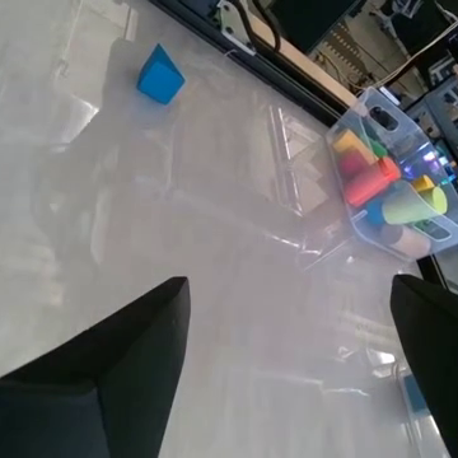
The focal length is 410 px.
<question>Copying the photo's arrangement of the blue block at (160,82) and the yellow block at (347,140) onto a shelf, which side would the blue block at (160,82) occupy, right or left?</question>
<answer>left</answer>
<question>Copying the photo's arrangement of the blue block at (160,82) and the yellow block at (347,140) onto a shelf, which side would the blue block at (160,82) occupy, right or left?</question>
<answer>left</answer>
